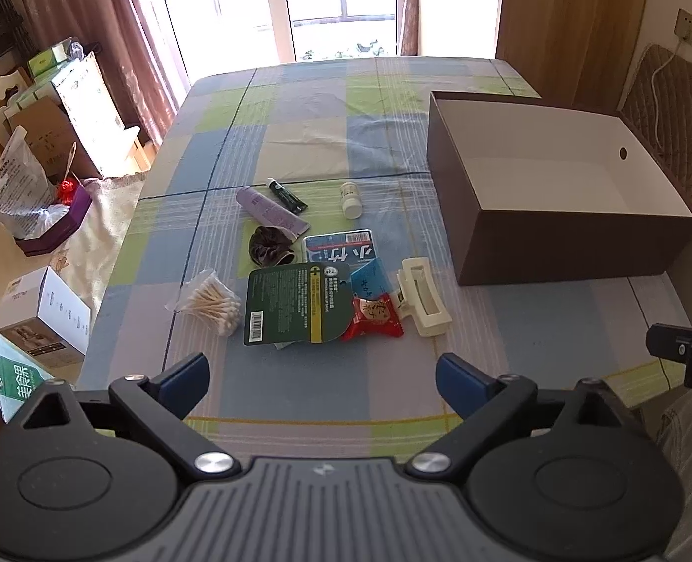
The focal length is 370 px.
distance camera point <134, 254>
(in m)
0.463 m
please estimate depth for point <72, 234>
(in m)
0.886 m
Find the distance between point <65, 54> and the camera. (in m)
0.938 m
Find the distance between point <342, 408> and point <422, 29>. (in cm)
161.4 cm
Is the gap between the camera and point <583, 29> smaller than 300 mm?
no
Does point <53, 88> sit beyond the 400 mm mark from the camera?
yes
